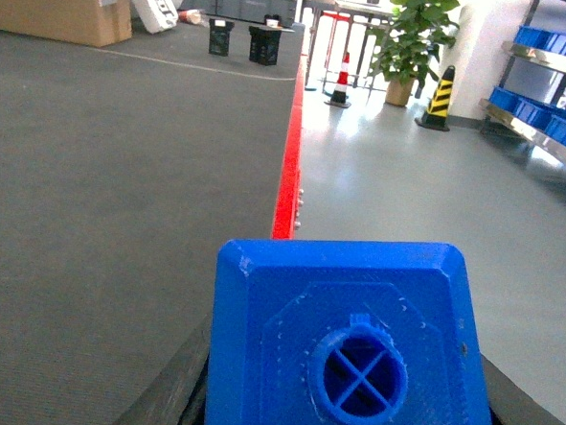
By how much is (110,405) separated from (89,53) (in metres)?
1.315

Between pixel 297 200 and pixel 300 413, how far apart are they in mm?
598

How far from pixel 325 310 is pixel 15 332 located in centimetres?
39.2

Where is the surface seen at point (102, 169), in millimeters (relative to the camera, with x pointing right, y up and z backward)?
(-300, 72, -648)

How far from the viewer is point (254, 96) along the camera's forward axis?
114.0cm

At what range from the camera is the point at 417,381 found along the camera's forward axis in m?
0.062

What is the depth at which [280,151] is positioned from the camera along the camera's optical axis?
32.73 inches

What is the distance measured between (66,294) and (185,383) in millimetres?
394

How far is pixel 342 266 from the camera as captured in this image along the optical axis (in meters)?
0.064

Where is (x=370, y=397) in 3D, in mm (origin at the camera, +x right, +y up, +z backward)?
(14, -30, -61)

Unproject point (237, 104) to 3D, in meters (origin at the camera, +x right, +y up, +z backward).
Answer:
(-0.126, 0.296, -1.059)

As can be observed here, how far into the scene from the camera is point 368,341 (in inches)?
2.44

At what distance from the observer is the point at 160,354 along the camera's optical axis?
13.84 inches

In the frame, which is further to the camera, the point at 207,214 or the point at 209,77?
the point at 209,77

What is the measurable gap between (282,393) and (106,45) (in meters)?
1.658

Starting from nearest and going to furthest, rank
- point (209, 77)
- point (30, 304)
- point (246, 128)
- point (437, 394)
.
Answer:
point (437, 394) < point (30, 304) < point (246, 128) < point (209, 77)

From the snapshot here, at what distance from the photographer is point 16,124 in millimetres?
753

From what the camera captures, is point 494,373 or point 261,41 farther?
point 261,41

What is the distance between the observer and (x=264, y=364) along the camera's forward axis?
6.0 cm

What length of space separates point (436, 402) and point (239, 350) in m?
0.033

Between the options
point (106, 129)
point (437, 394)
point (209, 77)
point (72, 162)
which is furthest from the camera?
point (209, 77)

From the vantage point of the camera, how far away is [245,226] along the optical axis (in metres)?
0.558

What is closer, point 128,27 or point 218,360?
point 218,360
